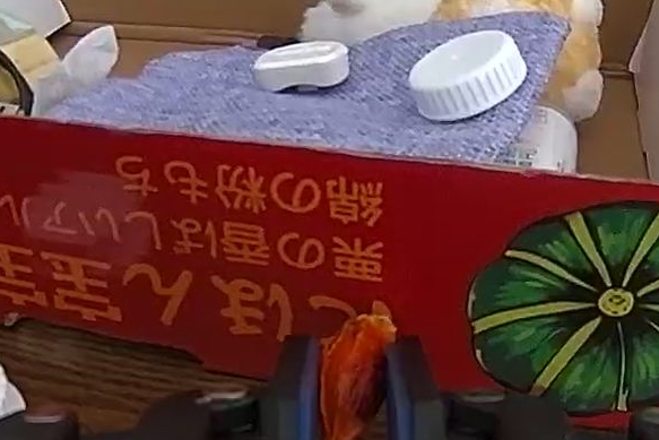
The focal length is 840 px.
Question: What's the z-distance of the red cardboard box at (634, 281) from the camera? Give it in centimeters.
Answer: 16.5 centimeters

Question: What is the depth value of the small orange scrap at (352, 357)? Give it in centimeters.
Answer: 13.3 centimeters

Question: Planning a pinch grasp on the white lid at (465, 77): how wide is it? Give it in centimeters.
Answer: 2.9 centimeters

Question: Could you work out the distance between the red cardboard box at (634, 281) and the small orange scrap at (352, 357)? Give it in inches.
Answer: 2.6 inches

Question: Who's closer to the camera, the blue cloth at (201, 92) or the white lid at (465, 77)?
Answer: the white lid

